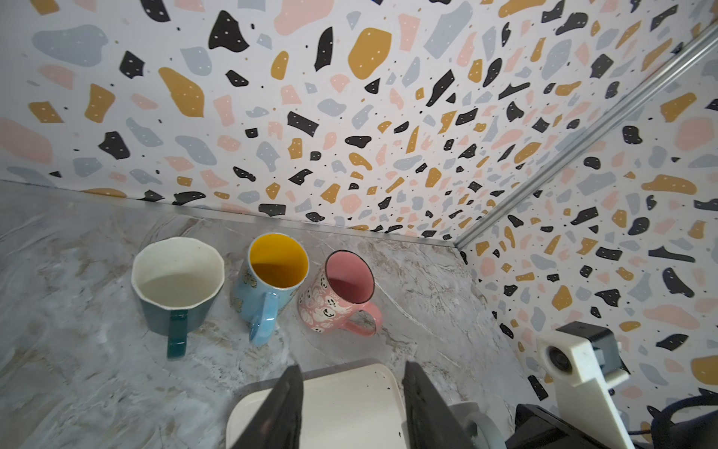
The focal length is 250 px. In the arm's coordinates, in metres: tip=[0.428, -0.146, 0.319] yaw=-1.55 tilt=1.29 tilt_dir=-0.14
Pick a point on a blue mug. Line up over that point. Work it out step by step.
Blue mug: pixel (275, 265)
Spot straight below the gripper: below the picture
Offset right in the picture: about -0.006 m
Offset up in the picture: about 0.215 m
Picture right, in the arm's axes = (cos(yaw), sin(yaw)) = (cos(-1.55), sin(-1.55)) = (0.021, -1.000)
Picture up, in the arm's axes = (-sin(yaw), cos(yaw)) = (1.000, 0.021)
Move = offset right * picture right + offset up * picture up = -0.006 * (0.021, -1.000) + 0.215 * (1.000, 0.021) = (0.215, 0.011) m
Goal = tip + move = (0.428, -0.146) + (0.215, 0.011) = (0.643, -0.135) m
Distance to move = sqrt(0.215^2 + 0.011^2) = 0.215 m
Already lined up (within 0.02 m)? 0.215 >= 0.02, so no
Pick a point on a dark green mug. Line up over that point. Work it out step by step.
Dark green mug: pixel (178, 267)
Spot straight below the gripper: below the picture
Offset right in the picture: about -0.118 m
Offset up in the picture: about 0.162 m
Picture right, in the arm's axes = (cos(yaw), sin(yaw)) = (cos(-1.55), sin(-1.55)) = (0.021, -1.000)
Picture up, in the arm's axes = (-sin(yaw), cos(yaw)) = (1.000, 0.021)
Move = offset right * picture right + offset up * picture up = -0.118 * (0.021, -1.000) + 0.162 * (1.000, 0.021) = (0.160, 0.121) m
Goal = tip + move = (0.428, -0.146) + (0.160, 0.121) = (0.588, -0.025) m
Distance to move = sqrt(0.160^2 + 0.121^2) = 0.201 m
Already lined up (within 0.02 m)? 0.201 >= 0.02, so no
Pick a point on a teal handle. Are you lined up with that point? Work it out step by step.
Teal handle: pixel (178, 315)
Spot straight below the gripper: below the picture
Offset right in the picture: about -0.091 m
Offset up in the picture: about 0.098 m
Picture right, in the arm's axes = (cos(yaw), sin(yaw)) = (cos(-1.55), sin(-1.55)) = (0.021, -1.000)
Picture up, in the arm's axes = (-sin(yaw), cos(yaw)) = (1.000, 0.021)
Move = offset right * picture right + offset up * picture up = -0.091 * (0.021, -1.000) + 0.098 * (1.000, 0.021) = (0.096, 0.093) m
Goal = tip + move = (0.428, -0.146) + (0.096, 0.093) = (0.524, -0.053) m
Distance to move = sqrt(0.096^2 + 0.093^2) = 0.134 m
Lined up (within 0.02 m)? 0.134 >= 0.02, so no
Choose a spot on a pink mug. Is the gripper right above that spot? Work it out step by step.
Pink mug: pixel (342, 275)
Spot straight below the gripper: below the picture
Offset right in the picture: about 0.103 m
Offset up in the picture: about 0.225 m
Picture right, in the arm's axes = (cos(yaw), sin(yaw)) = (cos(-1.55), sin(-1.55)) = (0.021, -1.000)
Picture up, in the arm's axes = (-sin(yaw), cos(yaw)) = (1.000, 0.021)
Move = offset right * picture right + offset up * picture up = 0.103 * (0.021, -1.000) + 0.225 * (1.000, 0.021) = (0.227, -0.098) m
Goal = tip + move = (0.428, -0.146) + (0.227, -0.098) = (0.655, -0.244) m
Distance to move = sqrt(0.227^2 + (-0.098)^2) = 0.247 m
Lined up (within 0.02 m)? 0.247 >= 0.02, so no
